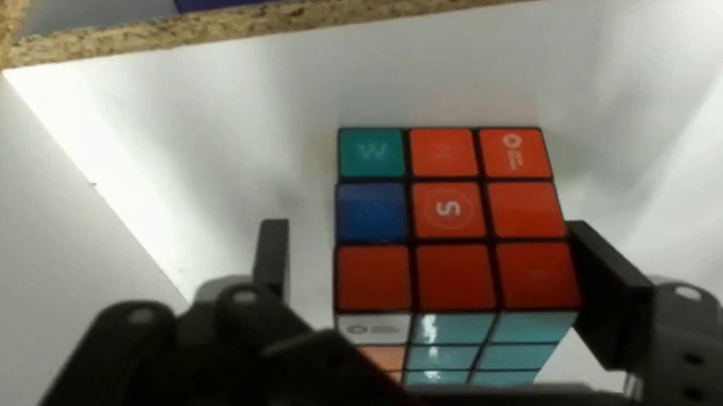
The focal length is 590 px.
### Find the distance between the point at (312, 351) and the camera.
92 mm

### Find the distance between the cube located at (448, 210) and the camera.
153 mm

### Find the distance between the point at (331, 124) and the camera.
169 mm

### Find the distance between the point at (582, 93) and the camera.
162 mm

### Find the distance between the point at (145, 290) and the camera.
213 mm

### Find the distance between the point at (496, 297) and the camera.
140 mm

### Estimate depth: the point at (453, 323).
141 mm

